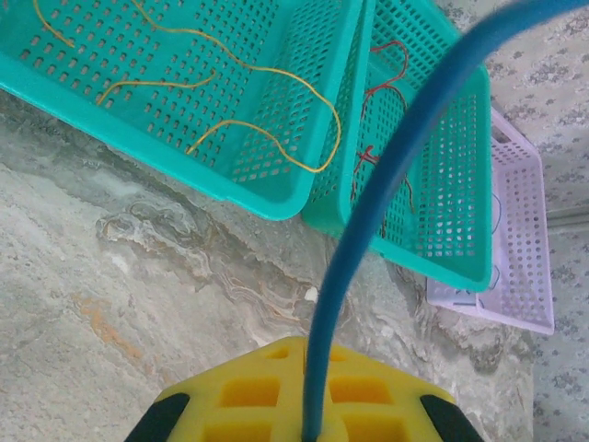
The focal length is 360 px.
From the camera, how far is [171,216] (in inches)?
12.60

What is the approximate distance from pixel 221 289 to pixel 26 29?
25.7cm

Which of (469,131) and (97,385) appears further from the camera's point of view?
(469,131)

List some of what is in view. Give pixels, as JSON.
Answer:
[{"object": "blue cable", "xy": [391, 176]}]

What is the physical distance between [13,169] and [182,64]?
0.17 meters

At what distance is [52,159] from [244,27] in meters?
0.25

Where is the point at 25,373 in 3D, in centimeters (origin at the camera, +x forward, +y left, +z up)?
(24.2, 18.6, -10.3)

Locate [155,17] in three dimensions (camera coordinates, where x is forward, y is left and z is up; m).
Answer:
(0.337, 0.135, 0.193)

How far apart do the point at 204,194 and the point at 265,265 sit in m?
0.09

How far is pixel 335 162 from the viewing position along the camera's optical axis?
0.34 metres

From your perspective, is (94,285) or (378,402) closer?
(378,402)

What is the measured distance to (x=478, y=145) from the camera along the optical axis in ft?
1.64

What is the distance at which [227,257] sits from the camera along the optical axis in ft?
1.14

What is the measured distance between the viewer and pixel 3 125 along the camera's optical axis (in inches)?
10.09

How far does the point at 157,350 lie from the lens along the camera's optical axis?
0.30 m

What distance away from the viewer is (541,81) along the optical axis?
0.55 metres

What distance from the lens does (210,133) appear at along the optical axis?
34.2cm

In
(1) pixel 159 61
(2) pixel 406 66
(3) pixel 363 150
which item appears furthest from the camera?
(2) pixel 406 66
